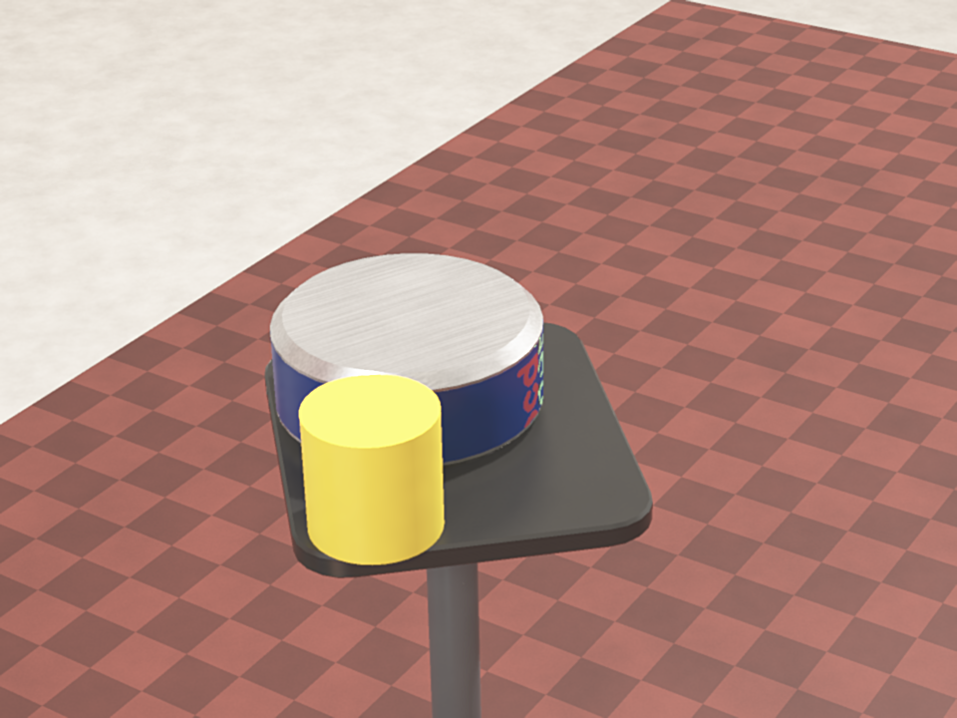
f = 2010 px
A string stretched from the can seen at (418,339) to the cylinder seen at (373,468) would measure 6.8 centimeters.
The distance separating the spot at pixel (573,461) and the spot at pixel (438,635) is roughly 8.9 centimeters.
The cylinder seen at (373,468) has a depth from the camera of 55.1 centimeters.
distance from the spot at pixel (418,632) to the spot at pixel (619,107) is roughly 59.3 centimeters
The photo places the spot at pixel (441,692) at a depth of 67.4 centimeters.
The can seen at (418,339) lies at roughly 60.8 centimeters from the camera.
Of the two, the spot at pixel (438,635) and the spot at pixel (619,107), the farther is the spot at pixel (619,107).
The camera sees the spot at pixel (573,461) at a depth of 61.2 centimeters.
